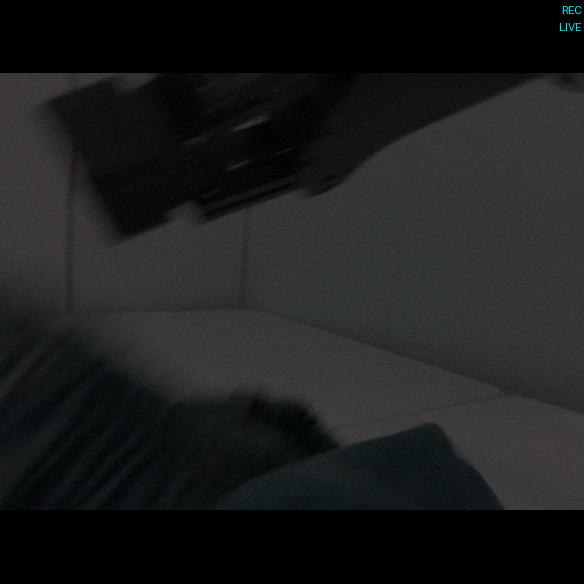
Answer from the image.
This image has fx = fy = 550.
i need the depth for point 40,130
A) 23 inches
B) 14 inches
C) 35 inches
C)
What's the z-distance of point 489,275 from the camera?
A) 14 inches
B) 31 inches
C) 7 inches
B)
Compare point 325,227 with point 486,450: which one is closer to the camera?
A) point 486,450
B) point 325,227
A)
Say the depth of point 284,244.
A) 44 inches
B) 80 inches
A)
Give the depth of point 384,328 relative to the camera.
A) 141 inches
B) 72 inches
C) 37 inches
C)
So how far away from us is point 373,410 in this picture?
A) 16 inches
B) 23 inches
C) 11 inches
B)
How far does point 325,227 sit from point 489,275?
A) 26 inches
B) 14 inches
B)
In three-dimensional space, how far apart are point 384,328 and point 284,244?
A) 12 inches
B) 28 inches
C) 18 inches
A)
